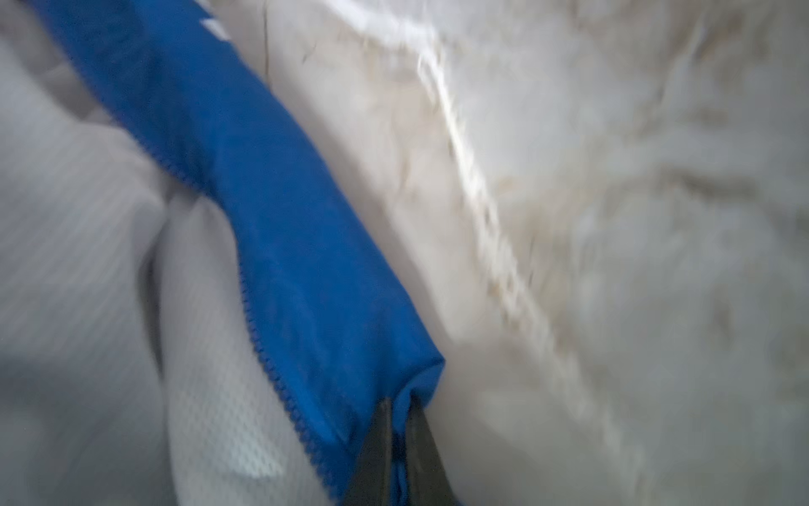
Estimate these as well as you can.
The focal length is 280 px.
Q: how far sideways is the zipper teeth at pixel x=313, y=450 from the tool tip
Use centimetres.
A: Left 2.8cm.
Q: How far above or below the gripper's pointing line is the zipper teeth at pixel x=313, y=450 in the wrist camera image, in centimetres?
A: Down 1.3cm.
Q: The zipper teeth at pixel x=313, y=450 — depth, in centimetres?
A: 9.7cm.
